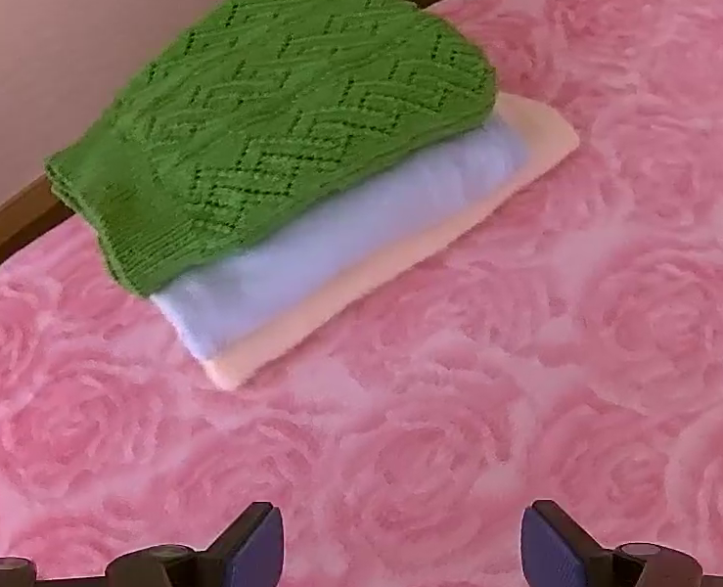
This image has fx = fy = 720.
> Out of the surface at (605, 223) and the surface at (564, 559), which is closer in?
surface at (564, 559)
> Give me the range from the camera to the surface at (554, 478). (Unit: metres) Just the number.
0.427
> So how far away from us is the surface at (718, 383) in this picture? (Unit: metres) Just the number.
0.443
